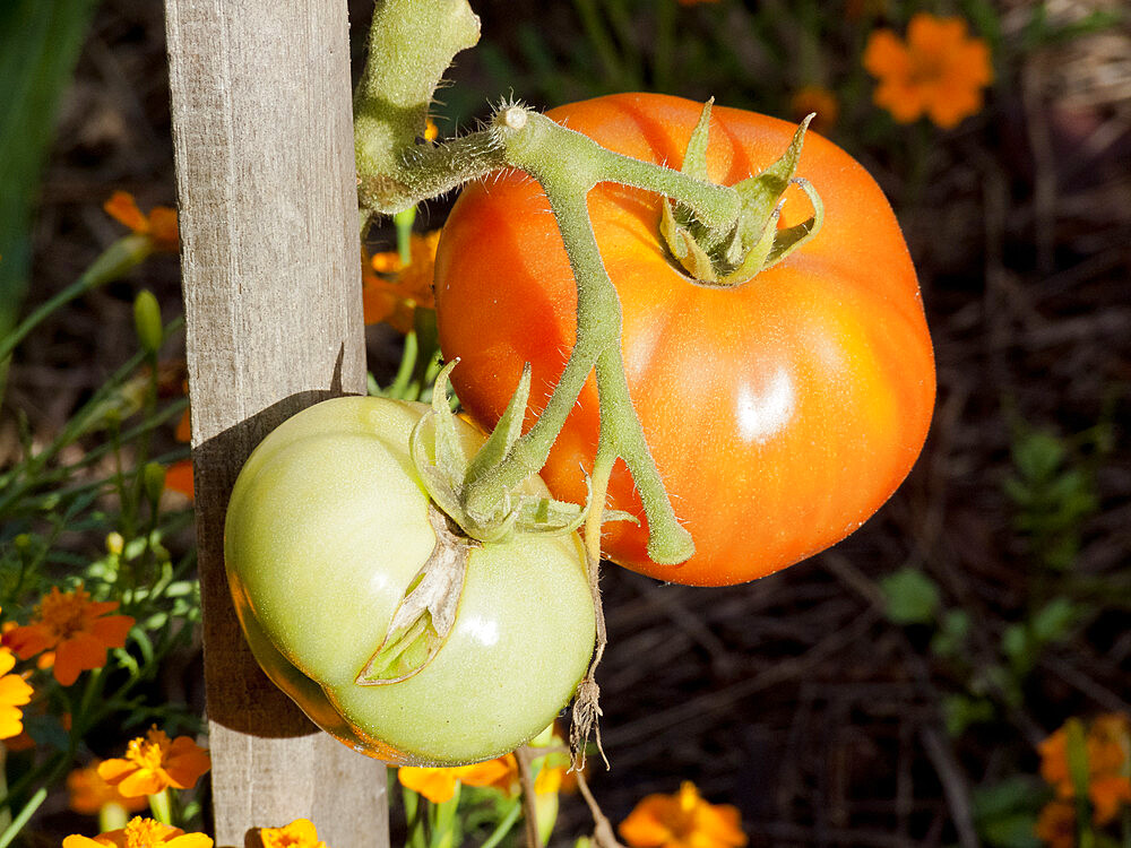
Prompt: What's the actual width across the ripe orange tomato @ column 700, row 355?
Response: 3.3 inches

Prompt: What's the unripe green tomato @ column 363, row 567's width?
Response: roughly 2.3 inches

